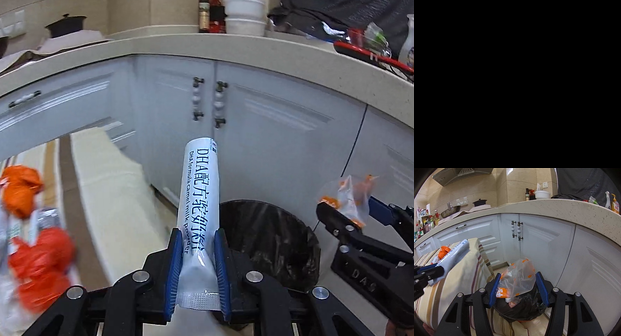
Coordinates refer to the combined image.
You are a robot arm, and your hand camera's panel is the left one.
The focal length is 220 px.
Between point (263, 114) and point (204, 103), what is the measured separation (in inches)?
6.94

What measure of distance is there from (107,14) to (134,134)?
2.674 ft

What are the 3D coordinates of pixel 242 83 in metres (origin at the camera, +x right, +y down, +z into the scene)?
(0.078, -0.184, 0.443)

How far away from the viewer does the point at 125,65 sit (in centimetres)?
69.0

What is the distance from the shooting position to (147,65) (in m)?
0.668

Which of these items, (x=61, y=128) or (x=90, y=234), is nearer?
(x=90, y=234)

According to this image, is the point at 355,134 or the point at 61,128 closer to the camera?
the point at 355,134

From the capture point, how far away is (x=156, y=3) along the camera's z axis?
68.7cm

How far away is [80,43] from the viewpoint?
1.970ft

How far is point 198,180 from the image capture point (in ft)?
0.469

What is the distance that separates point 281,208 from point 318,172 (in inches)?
5.72

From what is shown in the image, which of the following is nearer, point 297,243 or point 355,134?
point 355,134

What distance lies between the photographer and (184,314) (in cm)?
14.0

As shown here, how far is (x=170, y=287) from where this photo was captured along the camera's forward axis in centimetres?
7.3

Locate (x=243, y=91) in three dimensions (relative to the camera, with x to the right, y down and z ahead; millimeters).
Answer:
(81, -168, 453)

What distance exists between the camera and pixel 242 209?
50.1 centimetres

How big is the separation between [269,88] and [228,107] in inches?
4.97
